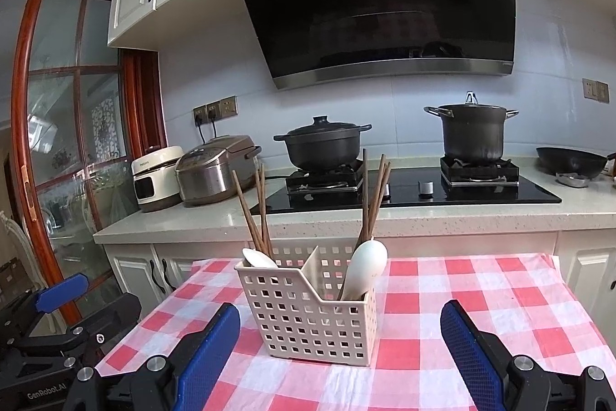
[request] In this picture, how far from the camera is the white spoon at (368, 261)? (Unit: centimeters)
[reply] ~28.2 cm
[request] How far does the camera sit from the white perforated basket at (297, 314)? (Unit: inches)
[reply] ~12.2 in
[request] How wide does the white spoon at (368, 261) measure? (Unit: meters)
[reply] ~0.032 m
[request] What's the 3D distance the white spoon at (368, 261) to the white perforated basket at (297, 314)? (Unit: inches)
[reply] ~4.1 in
